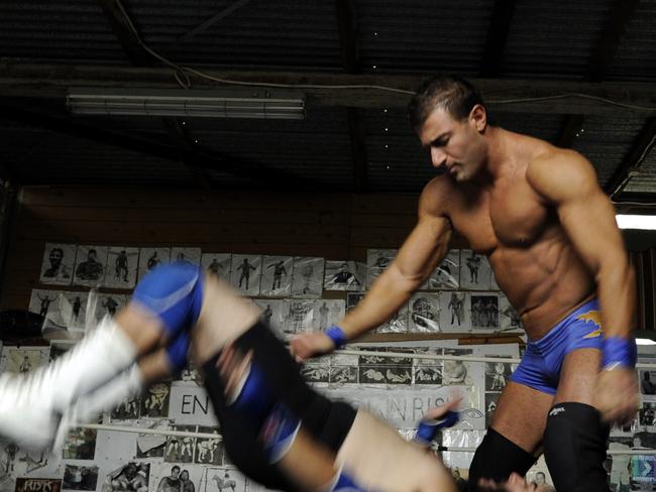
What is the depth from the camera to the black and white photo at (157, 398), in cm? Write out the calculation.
Edges: (156, 384), (156, 417)
True size across the view ≈ 22.2 cm
Size in the image = 417 - 384 = 33 px
Focal length ≈ 800 px
Depth = focal length × true size / size in the image = 800 × 22.2 / 33 = 538.2 cm
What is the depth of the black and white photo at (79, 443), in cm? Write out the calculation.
Edges: (64, 443), (96, 443)
True size across the view ≈ 20.5 cm
Size in the image = 96 - 64 = 32 px
Depth = focal length × true size / size in the image = 800 × 20.5 / 32 = 512.5 cm
